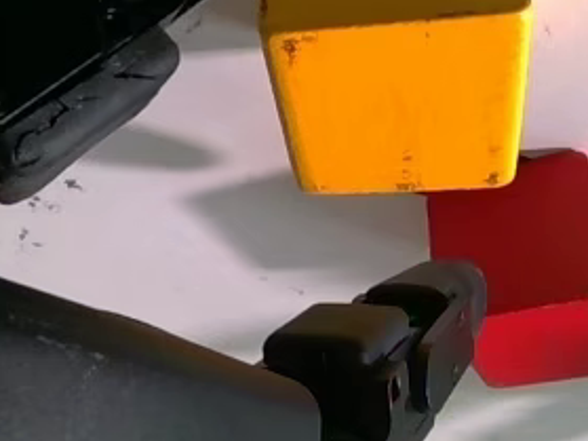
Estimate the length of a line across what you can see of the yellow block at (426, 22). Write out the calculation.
Physical span ≈ 4.5 cm
Endpoints: (262, 32), (529, 17)
Apparent span = √((529 - 262)² + (32 - 17)²) = 267 px
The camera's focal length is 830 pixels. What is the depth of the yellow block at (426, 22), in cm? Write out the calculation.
Depth = focal length · physical span / apparent span = 830 · 4.5 / 267 = 14.0 cm
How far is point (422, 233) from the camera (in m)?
0.270
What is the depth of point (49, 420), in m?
0.065
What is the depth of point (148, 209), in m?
0.273
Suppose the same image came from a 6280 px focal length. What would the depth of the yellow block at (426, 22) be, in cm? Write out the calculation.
Depth = focal length · physical span / apparent span = 6280 · 4.5 / 267 = 105.8 cm
